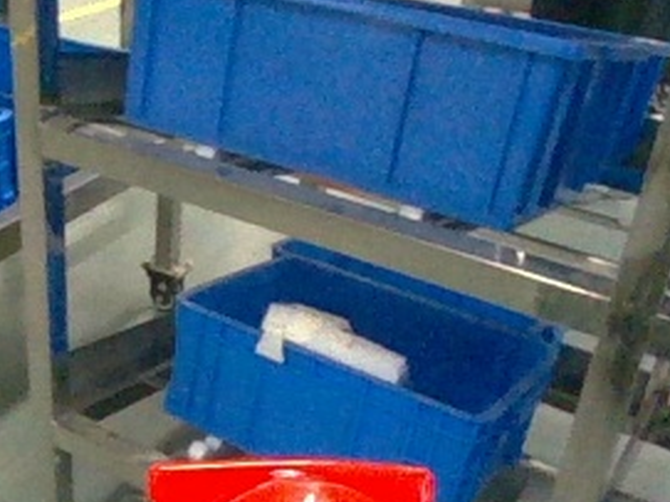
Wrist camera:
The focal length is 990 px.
### Length of the straight line joining the point at <132, 367> and the shelf @ <33, 204> in millimeters? Leave out the unit.
389

### is the shelf @ <33, 204> closer than 500 mm to the camera
No.

### Guess how far the point at <132, 367> is from the lens. In millimeters, please. Leave out the unit.
1449

### which one is more distant the point at <117, 174> or the point at <396, 349>
point at <396, 349>

### What's the depth to the point at <493, 352> in millimeters? Leave out the unit.
1417

### How far into the scene is the point at <478, 429>, counting from the camera in millimeters? Leave out the unit.
1123

### Looking at this photo, what's the depth of the point at <305, 483> in millimeters? Leave out the unit.
93

